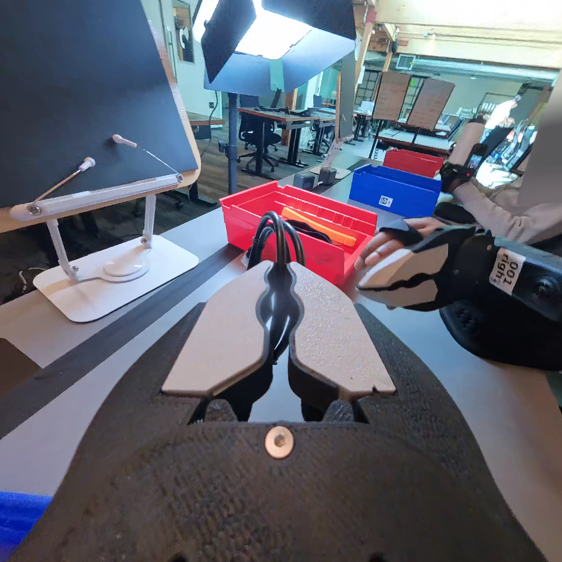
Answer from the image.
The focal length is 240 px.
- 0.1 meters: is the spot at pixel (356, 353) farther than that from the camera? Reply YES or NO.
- NO
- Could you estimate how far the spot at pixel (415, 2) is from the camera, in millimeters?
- ~4399 millimeters
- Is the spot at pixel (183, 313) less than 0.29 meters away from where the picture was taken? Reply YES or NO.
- NO
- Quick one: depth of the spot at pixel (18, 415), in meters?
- ~0.244 meters
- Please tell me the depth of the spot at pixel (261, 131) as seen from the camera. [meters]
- ~3.100 meters
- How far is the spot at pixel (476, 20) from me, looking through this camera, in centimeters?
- ~411.3 centimeters
